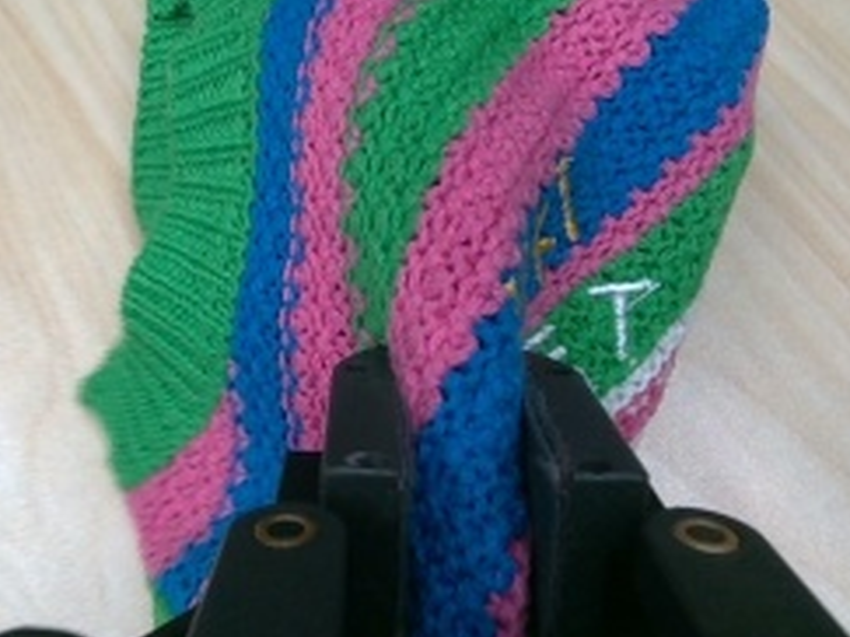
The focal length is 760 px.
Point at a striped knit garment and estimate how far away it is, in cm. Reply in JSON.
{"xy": [442, 141], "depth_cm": 10.0}
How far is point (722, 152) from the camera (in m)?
0.119
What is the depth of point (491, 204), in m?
0.095
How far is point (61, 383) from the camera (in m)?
0.158
